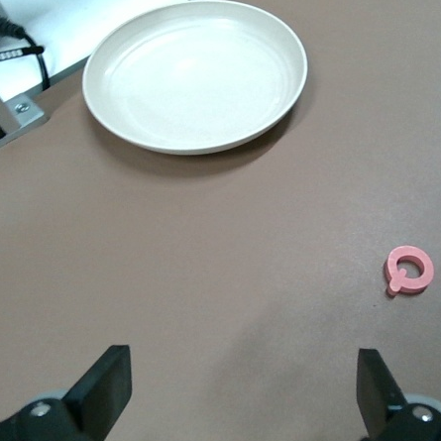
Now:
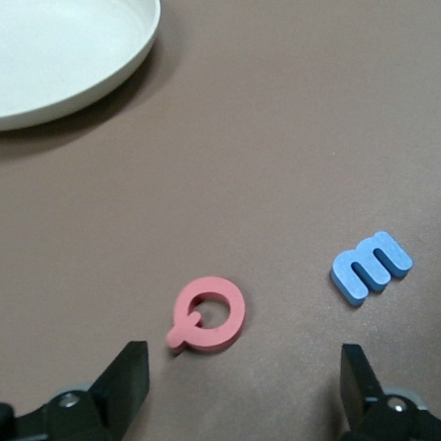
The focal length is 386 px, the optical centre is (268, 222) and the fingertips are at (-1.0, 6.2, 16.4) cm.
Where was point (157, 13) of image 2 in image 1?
[304, 61]
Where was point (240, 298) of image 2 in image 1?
[427, 258]
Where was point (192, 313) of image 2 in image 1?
[400, 269]
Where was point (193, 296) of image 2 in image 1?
[397, 259]
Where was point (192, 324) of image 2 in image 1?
[403, 276]
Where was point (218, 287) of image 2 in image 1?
[411, 252]
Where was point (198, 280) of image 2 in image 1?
[397, 248]
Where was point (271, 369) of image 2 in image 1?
out of view
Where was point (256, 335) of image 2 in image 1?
[438, 280]
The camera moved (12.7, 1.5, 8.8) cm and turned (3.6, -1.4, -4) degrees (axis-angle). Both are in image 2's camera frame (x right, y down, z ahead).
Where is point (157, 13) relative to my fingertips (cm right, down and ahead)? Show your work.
Match in image 1: (304, 61)
Lens distortion: small
With the camera's turn undone = (304, 61) rotated by (-3.6, 1.4, 4) degrees = (323, 91)
Shift in x = 323 - 157 = 166 px
Pixels from centre = 323 - 268 = 55 px
Depth = (focal length * move right - pixels from centre * move ahead) / shift = (386 * 12.7 - 55 * 8.8) / 166 = (4902.2 - 484) / 166 = 4418.2 / 166 = 26.6 cm
Right of the camera: about -7.8 cm
Down from the camera: about -14.6 cm
Offset = (right, down, depth) - fingertips = (-7.8, -14.6, 26.6) - (-1.0, 6.2, 16.4) = (-6.8, -20.8, 10.2) cm
Would the fingertips close on that exact spot? no
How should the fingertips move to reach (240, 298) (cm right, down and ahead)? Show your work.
Match in image 1: (427, 258)
Lens distortion: small
With the camera's turn undone = (427, 258) rotated by (-3.6, 1.4, 4) degrees = (436, 295)
Shift in x = 436 - 240 = 196 px
Pixels from centre = 436 - 268 = 168 px
Depth = (focal length * move right - pixels from centre * move ahead) / shift = (386 * 12.7 - 168 * 8.8) / 196 = (4902.2 - 1478.4) / 196 = 3423.8 / 196 = 17.5 cm
Right of the camera = (x - centre x) * depth / focal length = (240 - 268) * 17.5 / 386 = -1.3 cm
Down from the camera = (y - centre y) * depth / focal length = (298 - 222) * 17.5 / 386 = 3.4 cm
Offset = (right, down, depth) - fingertips = (-1.3, 3.4, 17.5) - (-1.0, 6.2, 16.4) = (-0.3, -2.8, 1.1) cm
Would the fingertips close on that exact spot? no
